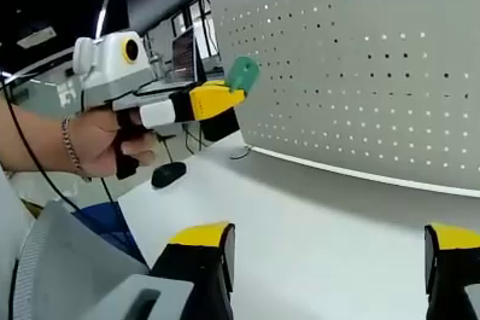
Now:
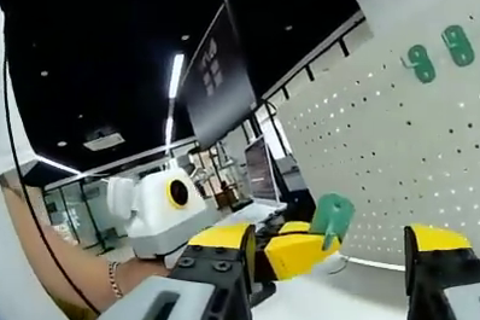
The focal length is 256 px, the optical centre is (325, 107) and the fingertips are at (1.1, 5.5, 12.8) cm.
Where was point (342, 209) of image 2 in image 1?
[250, 69]
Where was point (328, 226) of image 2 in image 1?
[237, 80]
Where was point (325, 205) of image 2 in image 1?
[237, 65]
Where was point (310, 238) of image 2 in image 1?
[224, 88]
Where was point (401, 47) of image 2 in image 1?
out of view
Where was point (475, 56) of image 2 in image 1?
out of view
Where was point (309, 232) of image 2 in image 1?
[223, 85]
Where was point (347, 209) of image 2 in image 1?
[254, 70]
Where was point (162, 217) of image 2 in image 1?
[116, 68]
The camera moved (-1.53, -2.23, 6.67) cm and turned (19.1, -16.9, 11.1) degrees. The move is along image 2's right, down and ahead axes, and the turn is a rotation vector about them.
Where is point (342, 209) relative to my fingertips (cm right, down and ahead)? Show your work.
In image 1: (250, 69)
Lens distortion: too large to triangulate
Depth ≈ 16.1 cm
Right of the camera ≈ 1.2 cm
Down from the camera ≈ 6.8 cm
Offset = (right, down, depth) - fingertips = (1.2, 6.8, 16.1) - (1.1, 5.5, 12.8) = (0.1, 1.3, 3.3) cm
Is that point where the fingertips would close? no
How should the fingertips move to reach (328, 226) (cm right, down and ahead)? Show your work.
In image 1: (237, 80)
Lens distortion: too large to triangulate
Depth ≈ 15.5 cm
Right of the camera ≈ 0.2 cm
Down from the camera ≈ 7.8 cm
Offset = (right, down, depth) - fingertips = (0.2, 7.8, 15.5) - (1.1, 5.5, 12.8) = (-0.9, 2.3, 2.7) cm
Is that point where the fingertips would close? no
